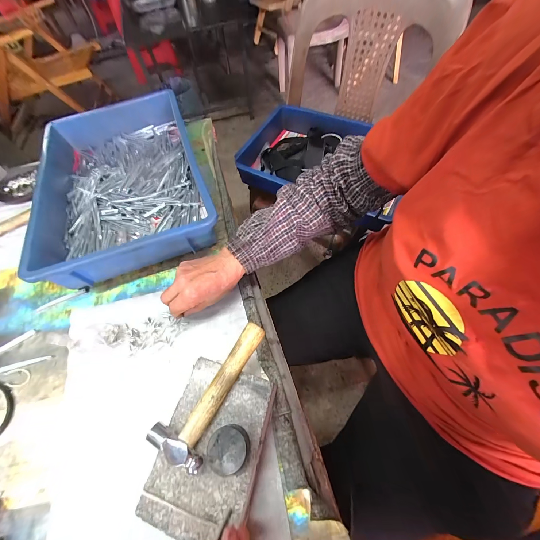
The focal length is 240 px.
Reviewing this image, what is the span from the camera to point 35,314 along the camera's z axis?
1.295 ft

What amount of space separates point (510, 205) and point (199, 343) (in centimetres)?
36.9

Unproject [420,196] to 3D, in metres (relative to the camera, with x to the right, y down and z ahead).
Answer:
(0.138, -0.067, 0.218)

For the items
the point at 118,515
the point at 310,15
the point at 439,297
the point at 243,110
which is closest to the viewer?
the point at 439,297

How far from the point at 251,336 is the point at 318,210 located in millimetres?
198

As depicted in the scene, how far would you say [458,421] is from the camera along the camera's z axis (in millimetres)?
275

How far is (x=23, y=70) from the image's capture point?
1327mm

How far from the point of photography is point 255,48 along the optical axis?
212.3cm

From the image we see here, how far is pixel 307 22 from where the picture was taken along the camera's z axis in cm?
58.2

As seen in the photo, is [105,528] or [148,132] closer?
[105,528]

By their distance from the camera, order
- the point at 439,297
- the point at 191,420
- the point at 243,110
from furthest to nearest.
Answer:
the point at 243,110, the point at 191,420, the point at 439,297

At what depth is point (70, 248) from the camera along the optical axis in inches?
17.04

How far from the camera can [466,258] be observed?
0.197m

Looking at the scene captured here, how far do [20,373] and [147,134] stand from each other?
556mm

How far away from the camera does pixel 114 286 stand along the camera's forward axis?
1.356 ft

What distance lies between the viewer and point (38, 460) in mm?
300

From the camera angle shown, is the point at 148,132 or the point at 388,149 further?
the point at 148,132

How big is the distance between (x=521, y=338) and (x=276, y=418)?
0.256 m

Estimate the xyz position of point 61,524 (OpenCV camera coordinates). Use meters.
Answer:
(-0.236, 0.288, 0.270)

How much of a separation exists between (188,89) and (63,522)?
6.611ft

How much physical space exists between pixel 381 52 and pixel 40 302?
0.911 meters

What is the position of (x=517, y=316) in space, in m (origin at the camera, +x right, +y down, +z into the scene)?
(0.192, 0.036, 0.184)

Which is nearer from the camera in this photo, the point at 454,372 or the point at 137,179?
the point at 454,372
